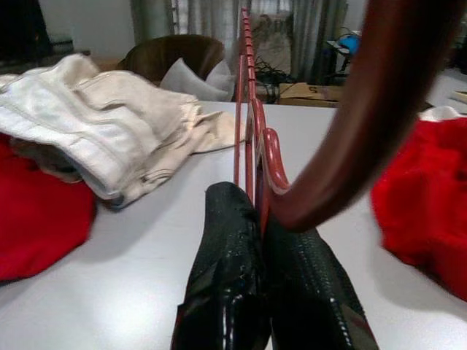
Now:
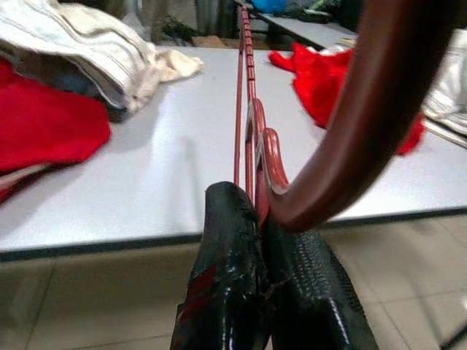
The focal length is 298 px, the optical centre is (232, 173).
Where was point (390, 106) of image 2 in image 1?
on the gripper
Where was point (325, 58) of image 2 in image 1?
[424, 127]
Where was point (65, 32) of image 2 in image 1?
[69, 111]
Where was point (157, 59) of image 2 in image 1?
[196, 126]
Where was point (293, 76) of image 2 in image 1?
hidden
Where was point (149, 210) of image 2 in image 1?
out of view
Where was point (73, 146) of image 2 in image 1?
[23, 257]
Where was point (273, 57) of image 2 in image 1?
hidden
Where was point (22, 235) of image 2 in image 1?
out of view
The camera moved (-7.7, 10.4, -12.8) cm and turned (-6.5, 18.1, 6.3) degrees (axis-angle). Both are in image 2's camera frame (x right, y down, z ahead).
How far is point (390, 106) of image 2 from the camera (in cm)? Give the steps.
In image 1: it moves with the camera, so can't triangulate
Depth by eye ≈ 5.2 cm
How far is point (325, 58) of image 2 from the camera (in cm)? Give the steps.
In image 1: (424, 127)
Lens distortion: small
Corrected for the turn = (424, 127) rotated by (6.5, -18.1, -6.3) degrees = (306, 86)
Disparity in y = 86 - 58 = 28 px
Pixels from centre = 86 - 173 = -87 px
Depth = (focal length * move down - pixels from centre * move ahead) / disparity = (298 * 10.4 - (-87) * (-12.8)) / 28 = (3099.2 - 1113.6) / 28 = 1985.6 / 28 = 70.9 cm
